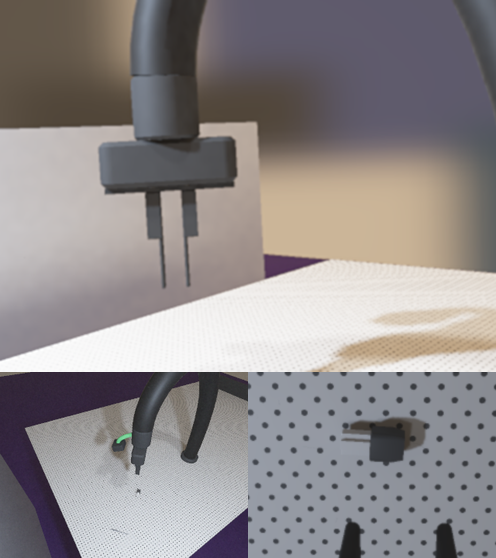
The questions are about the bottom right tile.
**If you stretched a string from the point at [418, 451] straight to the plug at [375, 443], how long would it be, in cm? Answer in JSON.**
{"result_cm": 3}

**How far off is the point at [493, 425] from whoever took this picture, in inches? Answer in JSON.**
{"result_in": 10}

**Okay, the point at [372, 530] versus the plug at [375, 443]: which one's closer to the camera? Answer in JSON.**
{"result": "plug at [375, 443]"}

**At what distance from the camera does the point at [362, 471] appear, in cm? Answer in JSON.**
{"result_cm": 26}

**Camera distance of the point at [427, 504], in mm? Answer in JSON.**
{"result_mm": 266}

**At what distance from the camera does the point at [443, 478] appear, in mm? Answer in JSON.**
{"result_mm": 259}

